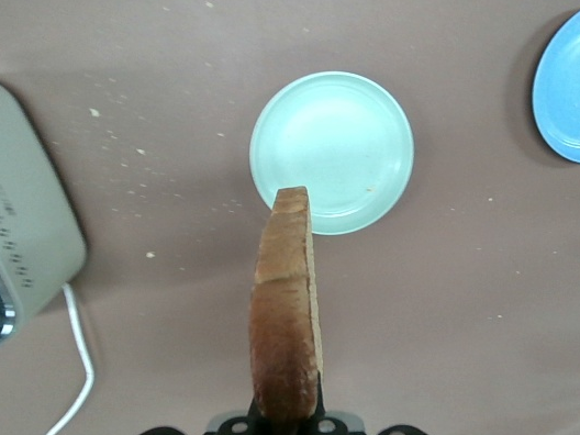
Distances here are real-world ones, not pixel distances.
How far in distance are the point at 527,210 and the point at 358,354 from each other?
1.057 ft

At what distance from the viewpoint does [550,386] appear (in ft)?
2.210

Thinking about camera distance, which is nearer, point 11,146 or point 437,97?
point 11,146

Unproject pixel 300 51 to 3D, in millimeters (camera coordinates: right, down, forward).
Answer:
(13, -194, 503)

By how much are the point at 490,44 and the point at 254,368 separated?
21.02 inches

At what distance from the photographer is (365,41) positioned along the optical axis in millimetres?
503

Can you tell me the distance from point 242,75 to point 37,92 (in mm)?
231

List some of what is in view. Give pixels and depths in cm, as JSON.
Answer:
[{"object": "slice", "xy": [287, 315], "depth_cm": 11.0}]

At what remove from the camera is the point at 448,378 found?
0.658m

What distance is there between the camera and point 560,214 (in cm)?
58.2

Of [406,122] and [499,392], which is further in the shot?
[499,392]

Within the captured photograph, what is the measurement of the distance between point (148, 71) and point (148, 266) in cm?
24.4

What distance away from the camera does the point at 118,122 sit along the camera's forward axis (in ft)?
1.698

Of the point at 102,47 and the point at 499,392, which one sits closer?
the point at 102,47

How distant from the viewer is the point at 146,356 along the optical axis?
0.615 meters

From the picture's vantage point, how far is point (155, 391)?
0.634m

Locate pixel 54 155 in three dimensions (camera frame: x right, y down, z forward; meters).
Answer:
(-0.279, -0.073, 0.525)

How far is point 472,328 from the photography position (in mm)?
631
